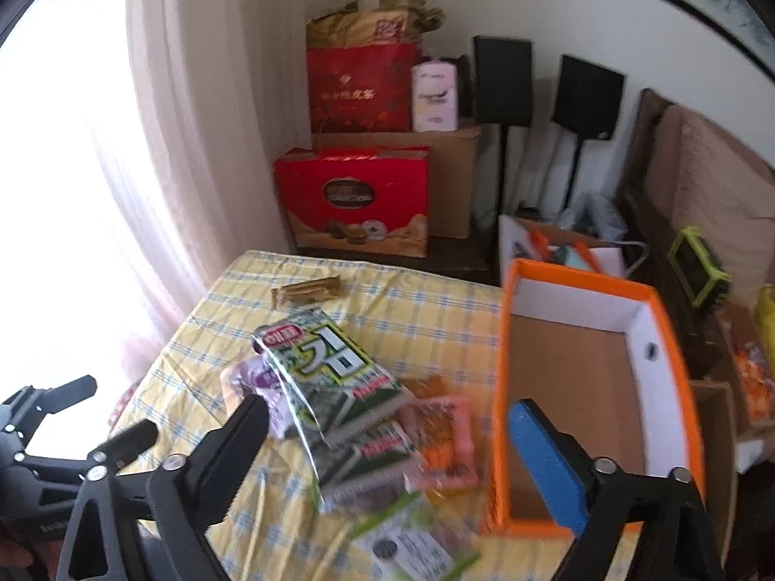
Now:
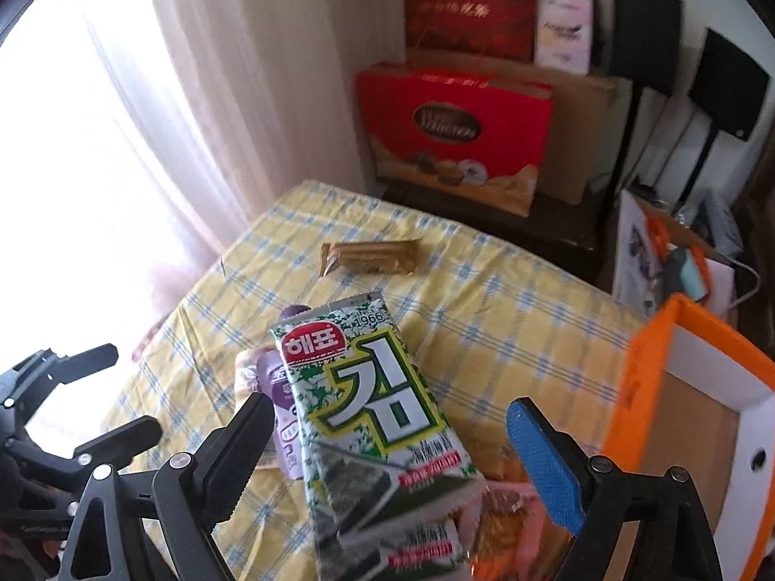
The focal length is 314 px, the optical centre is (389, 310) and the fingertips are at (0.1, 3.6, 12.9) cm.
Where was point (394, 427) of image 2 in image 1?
[343, 369]
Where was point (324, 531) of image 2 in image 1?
[312, 440]
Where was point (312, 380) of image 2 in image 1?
[286, 353]
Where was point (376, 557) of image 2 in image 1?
[351, 451]
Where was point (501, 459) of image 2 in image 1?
[420, 386]
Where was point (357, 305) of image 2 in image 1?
[305, 314]
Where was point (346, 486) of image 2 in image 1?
[320, 403]
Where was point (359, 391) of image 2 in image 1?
[317, 355]
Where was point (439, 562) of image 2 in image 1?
[397, 449]
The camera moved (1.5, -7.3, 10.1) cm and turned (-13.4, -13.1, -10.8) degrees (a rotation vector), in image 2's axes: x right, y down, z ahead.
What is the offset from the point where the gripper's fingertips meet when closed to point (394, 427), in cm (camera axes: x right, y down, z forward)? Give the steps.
Match in image 1: (343, 369)
Lens distortion: small
With the camera's turn undone = (343, 369) rotated by (13.4, 13.1, 10.8) degrees = (412, 292)
Shift in y = 292 − 427 = -135 px
Pixels from centre = 292 − 310 = -18 px
Depth = (focal length × move down − pixels from centre × move ahead) ÷ shift = (314 × (-7.3) − (-18) × 10.1) ÷ (-135) = (-2292.2 − (-181.8)) ÷ (-135) = -2110.4 ÷ (-135) = 15.6 cm
Right of the camera ≈ 0.3 cm
Down from the camera ≈ 6.1 cm
Offset = (right, down, depth) − fingertips = (0.3, 6.1, 15.6) − (0.1, 3.6, 12.9) = (0.2, 2.5, 2.7) cm
Between the fingers? no
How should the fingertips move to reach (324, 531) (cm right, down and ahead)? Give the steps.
Match in image 1: (312, 440)
Lens distortion: too large to triangulate
Depth ≈ 11.9 cm
Right of the camera ≈ -3.1 cm
Down from the camera ≈ 10.4 cm
Offset = (right, down, depth) − fingertips = (-3.1, 10.4, 11.9) − (0.1, 3.6, 12.9) = (-3.2, 6.8, -1.0) cm
Between the fingers? no
